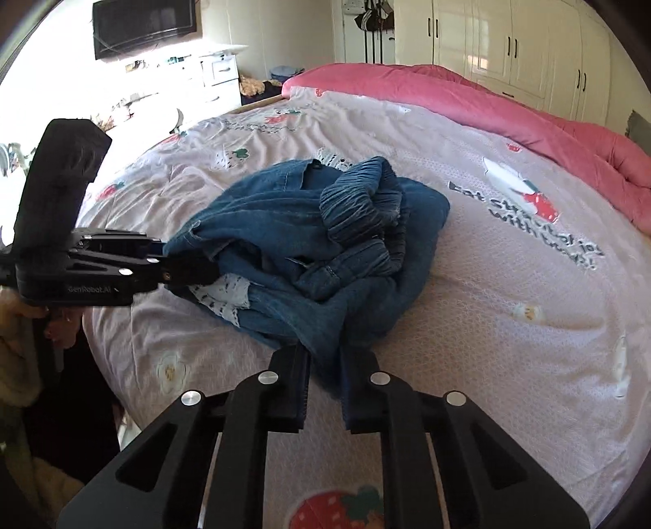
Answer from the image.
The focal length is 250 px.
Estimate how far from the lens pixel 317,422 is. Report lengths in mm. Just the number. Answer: 120
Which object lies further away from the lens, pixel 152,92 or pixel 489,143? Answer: pixel 152,92
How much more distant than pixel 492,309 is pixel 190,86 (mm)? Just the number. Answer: 897
